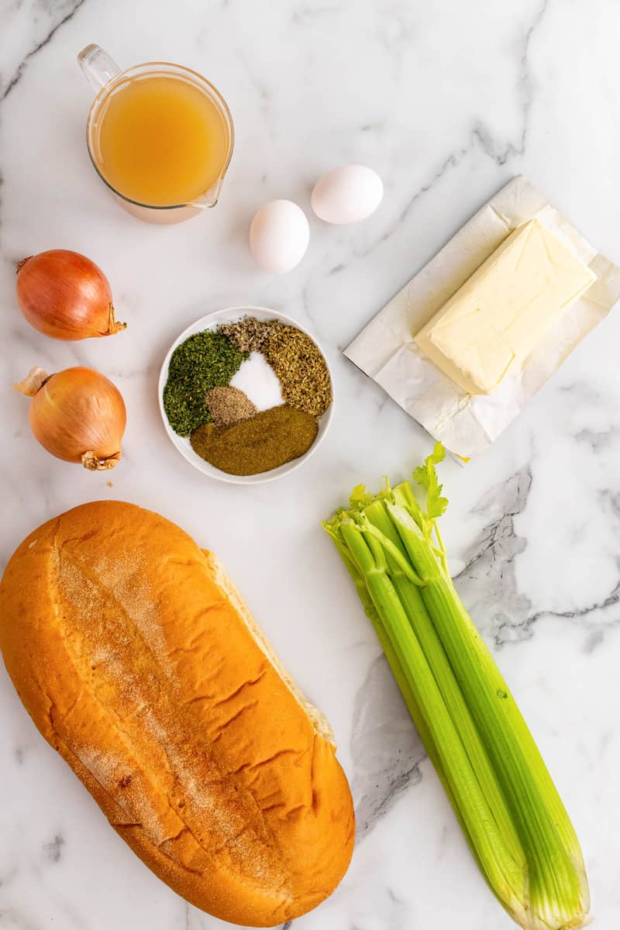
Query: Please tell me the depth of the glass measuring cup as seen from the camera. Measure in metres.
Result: 0.590
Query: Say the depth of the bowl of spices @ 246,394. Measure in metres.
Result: 0.640
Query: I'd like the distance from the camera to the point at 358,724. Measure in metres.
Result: 0.663
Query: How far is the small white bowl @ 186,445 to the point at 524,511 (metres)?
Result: 0.266
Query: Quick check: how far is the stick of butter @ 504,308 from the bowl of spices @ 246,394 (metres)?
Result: 0.197
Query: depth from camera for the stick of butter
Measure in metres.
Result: 0.624
